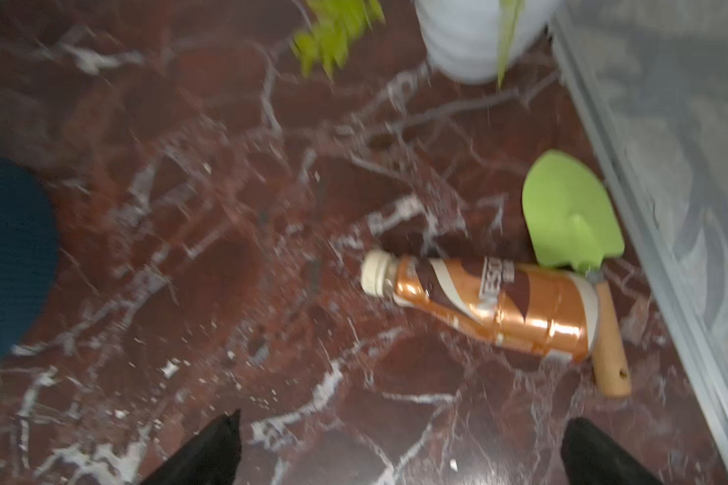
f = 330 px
If only the right half of the picture were blacked out, would the green trowel be mostly blacked out too? Answer: yes
Which edge of the photo, left or right, is the brown bottle near (x=527, y=309) farther from? Answer: left
Should a hand pushing the green trowel toward the gripper rest on its right side, camera's view? Answer: yes
Counting everything to the gripper's right as seen by the camera, is the brown bottle near (x=527, y=309) one of the things counted? Answer: yes
